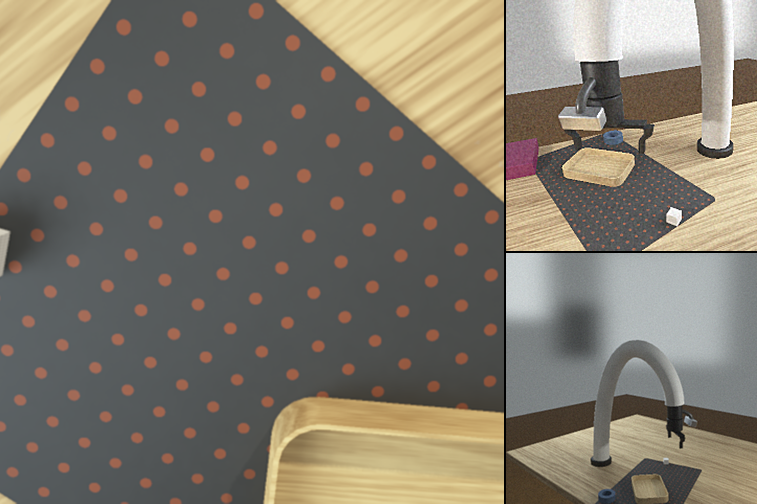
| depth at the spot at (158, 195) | 7.9 inches |
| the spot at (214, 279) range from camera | 8.2 inches |
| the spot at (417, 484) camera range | 9.1 inches |
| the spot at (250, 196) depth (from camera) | 7.9 inches |
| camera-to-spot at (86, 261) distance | 8.2 inches |
